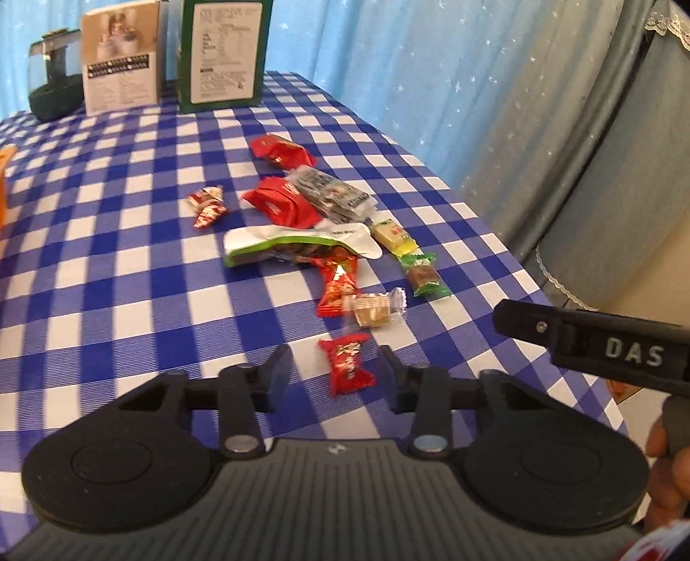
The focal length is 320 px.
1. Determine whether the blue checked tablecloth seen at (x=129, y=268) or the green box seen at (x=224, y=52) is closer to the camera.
I'd say the blue checked tablecloth.
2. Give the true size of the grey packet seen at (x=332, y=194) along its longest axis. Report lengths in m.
Roughly 0.087 metres.
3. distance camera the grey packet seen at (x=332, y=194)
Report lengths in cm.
That's 27.9 centimetres.
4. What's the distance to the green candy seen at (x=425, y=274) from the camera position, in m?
Roughly 0.244 metres from the viewpoint.
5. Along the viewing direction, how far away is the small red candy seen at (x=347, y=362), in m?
Roughly 0.178 metres from the viewpoint.
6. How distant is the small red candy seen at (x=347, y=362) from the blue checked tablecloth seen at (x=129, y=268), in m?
Roughly 0.174 metres.
